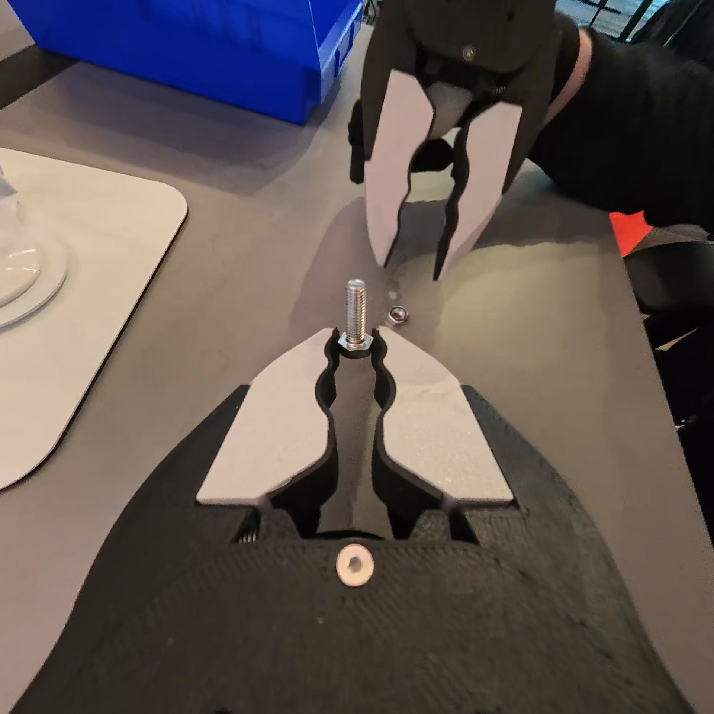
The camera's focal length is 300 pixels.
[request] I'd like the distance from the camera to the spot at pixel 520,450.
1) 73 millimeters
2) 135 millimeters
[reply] 1
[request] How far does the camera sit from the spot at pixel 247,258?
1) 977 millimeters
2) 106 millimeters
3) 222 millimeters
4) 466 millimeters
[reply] 3
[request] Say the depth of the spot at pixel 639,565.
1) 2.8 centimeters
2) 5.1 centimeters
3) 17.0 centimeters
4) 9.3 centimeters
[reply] 3
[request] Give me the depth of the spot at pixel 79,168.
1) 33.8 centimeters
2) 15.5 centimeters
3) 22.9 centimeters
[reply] 3
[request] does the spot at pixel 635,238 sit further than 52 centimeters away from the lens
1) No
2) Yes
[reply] 2
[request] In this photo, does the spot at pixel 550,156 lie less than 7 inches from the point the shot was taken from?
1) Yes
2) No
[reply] 2
